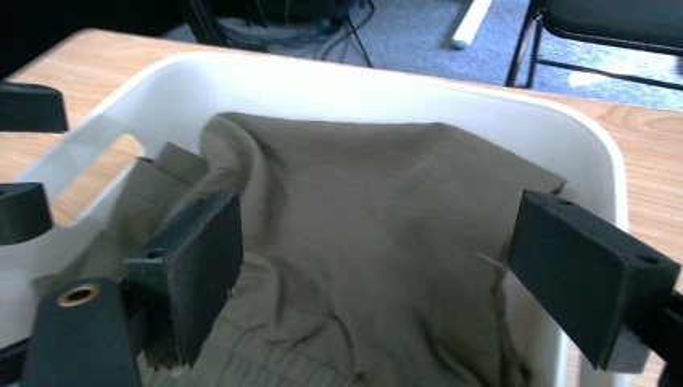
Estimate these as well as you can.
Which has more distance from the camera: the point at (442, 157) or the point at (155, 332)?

point at (442, 157)

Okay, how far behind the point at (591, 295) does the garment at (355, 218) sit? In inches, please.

5.8

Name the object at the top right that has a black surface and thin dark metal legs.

A chair

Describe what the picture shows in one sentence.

A gripper's dark jaws reach into a white plastic bin on a wooden table, with an olive-brown piece of fabric, probably clothing, lying inside the bin.

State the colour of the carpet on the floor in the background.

The carpet is a greyish blue.

